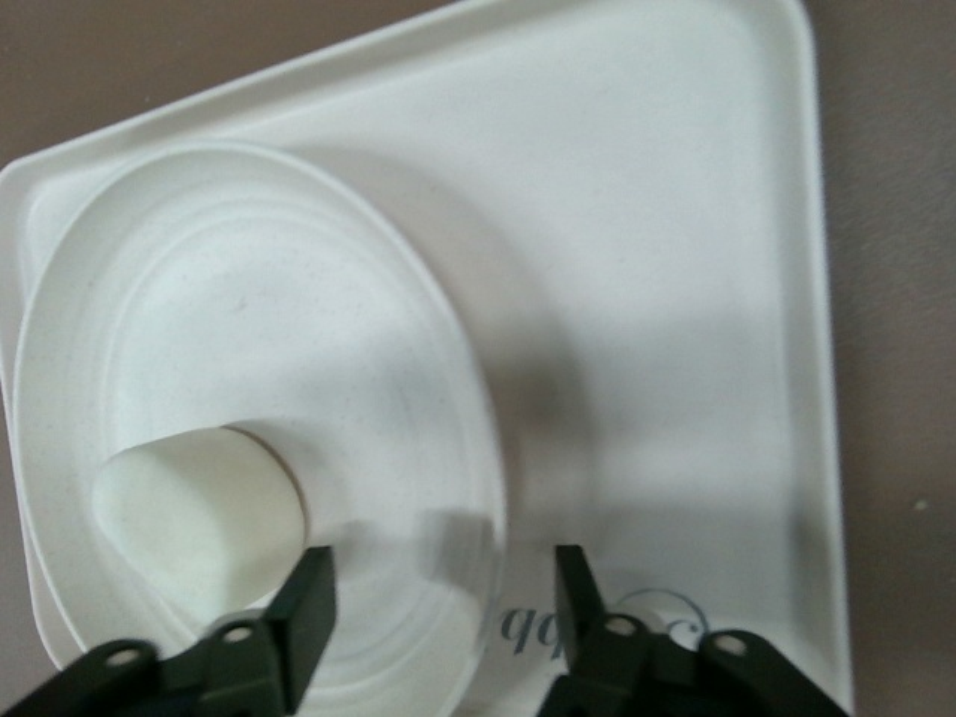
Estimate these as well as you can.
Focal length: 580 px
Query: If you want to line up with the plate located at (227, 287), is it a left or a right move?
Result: left
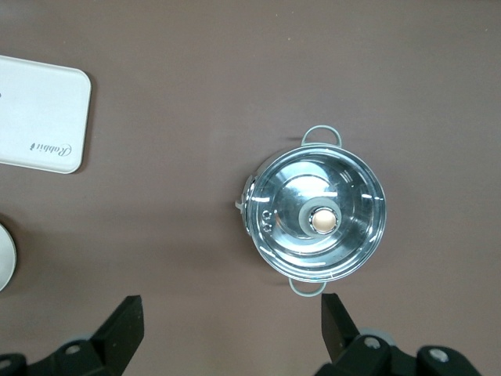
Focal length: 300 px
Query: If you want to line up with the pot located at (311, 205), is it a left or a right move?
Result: right
